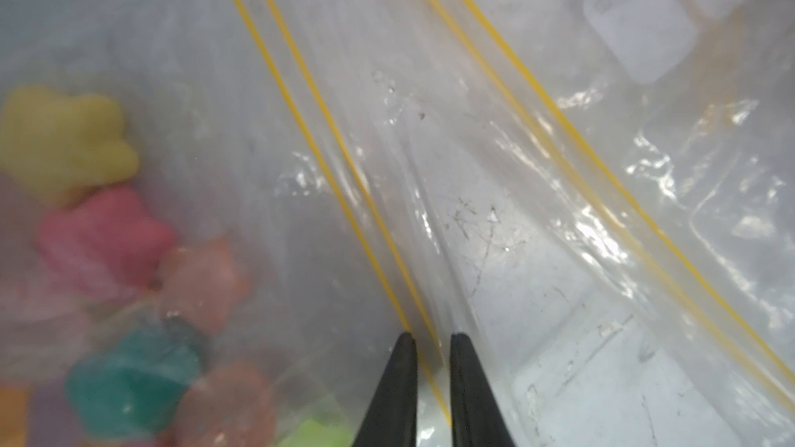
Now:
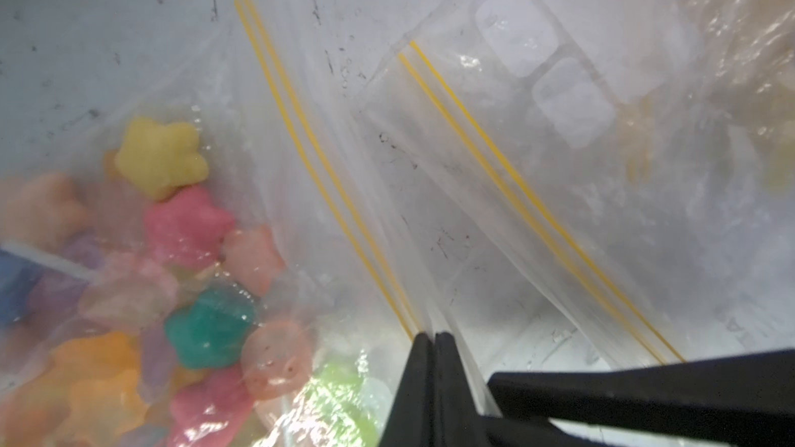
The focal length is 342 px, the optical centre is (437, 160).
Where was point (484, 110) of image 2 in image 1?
[515, 32]
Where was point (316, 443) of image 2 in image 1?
out of view
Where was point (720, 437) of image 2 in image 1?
moved
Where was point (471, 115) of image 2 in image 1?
[497, 40]
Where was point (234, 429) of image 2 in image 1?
out of view
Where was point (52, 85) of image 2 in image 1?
out of view
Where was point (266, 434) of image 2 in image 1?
out of view
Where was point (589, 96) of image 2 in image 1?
[661, 9]
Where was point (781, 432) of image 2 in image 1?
moved
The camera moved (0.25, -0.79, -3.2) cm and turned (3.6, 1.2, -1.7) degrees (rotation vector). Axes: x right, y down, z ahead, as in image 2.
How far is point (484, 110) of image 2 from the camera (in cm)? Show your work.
In image 1: (515, 32)
Lens distortion: small, but non-square pixels can throw off triangulation
Depth: about 12.2 cm
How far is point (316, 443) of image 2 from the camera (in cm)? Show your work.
In image 1: out of view, so can't triangulate
Depth: about 11.5 cm
